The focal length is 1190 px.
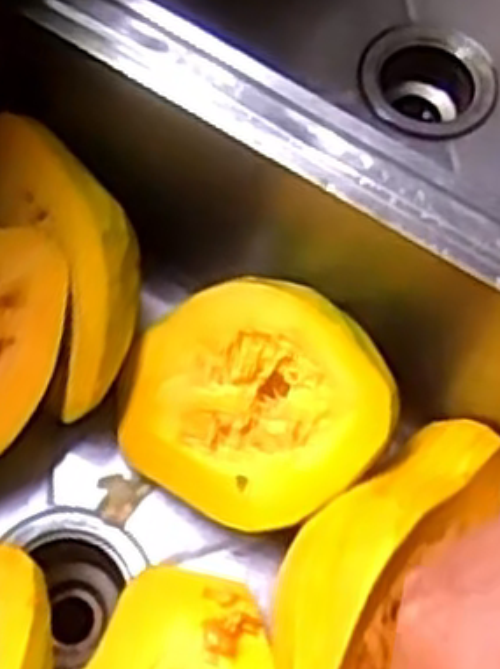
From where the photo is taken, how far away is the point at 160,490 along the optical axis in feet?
2.762

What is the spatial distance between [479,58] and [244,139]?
446 mm

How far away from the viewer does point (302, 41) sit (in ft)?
4.307

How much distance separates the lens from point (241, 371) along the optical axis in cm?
78.2

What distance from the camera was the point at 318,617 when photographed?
2.195 feet

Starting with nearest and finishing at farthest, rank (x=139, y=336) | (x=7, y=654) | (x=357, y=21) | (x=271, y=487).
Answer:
(x=7, y=654) < (x=271, y=487) < (x=139, y=336) < (x=357, y=21)

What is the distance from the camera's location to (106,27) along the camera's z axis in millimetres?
712

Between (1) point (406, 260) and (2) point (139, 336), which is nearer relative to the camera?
(1) point (406, 260)

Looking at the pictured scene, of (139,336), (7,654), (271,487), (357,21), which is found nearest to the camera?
(7,654)

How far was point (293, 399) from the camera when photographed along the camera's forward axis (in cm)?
77.0

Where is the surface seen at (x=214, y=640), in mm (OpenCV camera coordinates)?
(-21, 179, 743)

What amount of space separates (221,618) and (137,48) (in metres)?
0.350

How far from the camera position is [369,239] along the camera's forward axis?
2.274 ft

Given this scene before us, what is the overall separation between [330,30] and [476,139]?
1.140ft

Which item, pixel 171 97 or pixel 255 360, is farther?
pixel 255 360

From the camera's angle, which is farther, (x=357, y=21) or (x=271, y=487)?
(x=357, y=21)

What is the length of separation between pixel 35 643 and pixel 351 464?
213 mm

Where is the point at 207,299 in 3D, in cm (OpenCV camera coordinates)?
(-2.8, -2.4, 78.2)

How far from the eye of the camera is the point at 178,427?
2.673ft

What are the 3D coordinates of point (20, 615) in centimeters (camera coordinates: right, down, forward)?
(-12.8, 15.3, 68.7)

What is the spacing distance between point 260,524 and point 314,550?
0.075 metres

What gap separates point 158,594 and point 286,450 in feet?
0.385

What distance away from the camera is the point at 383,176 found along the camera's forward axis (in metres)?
0.674
